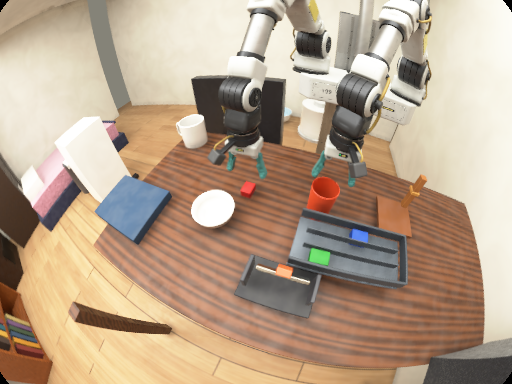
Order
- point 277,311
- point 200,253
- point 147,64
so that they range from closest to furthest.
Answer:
point 277,311 → point 200,253 → point 147,64

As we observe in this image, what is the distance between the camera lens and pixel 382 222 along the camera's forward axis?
16.99 inches

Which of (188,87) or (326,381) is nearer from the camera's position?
(326,381)

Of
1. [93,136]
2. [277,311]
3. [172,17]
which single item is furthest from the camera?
[172,17]

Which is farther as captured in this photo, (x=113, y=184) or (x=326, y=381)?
(x=113, y=184)

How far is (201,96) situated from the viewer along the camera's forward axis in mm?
799

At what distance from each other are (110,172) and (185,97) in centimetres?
199.4

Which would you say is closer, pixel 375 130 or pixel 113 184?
pixel 113 184

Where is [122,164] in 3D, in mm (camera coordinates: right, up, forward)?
(-1235, 254, 1430)

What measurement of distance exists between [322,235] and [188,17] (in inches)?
115.99

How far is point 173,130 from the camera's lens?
2263 millimetres

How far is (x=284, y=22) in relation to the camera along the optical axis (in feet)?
4.856

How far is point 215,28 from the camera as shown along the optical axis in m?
1.730

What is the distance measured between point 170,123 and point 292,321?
2771 mm

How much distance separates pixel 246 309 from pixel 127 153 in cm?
245.0

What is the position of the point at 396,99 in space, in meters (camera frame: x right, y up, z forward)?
(0.430, 0.283, 0.416)

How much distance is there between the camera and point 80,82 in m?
1.836

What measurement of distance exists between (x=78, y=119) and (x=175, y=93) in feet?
6.261

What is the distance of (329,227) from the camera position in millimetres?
400

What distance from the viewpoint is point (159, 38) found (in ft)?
6.430

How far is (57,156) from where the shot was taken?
1.543 m

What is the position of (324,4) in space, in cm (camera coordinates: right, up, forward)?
(71.2, 194.8, 116.7)

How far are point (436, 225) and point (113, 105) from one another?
4541 mm
